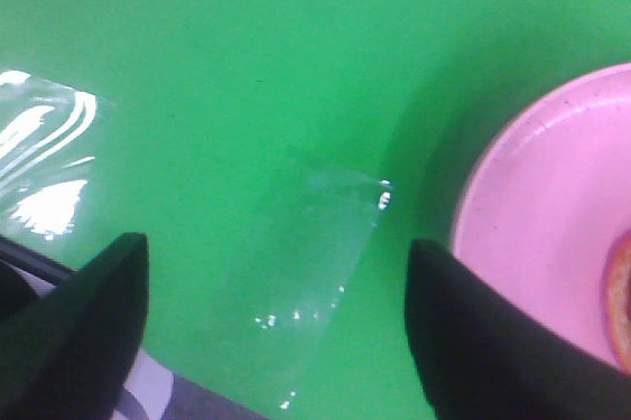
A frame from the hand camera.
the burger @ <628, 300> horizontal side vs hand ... right
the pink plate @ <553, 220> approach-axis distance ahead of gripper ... 14.2 cm
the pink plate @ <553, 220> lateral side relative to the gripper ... right
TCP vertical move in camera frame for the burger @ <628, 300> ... down
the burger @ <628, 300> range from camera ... 28.4 cm
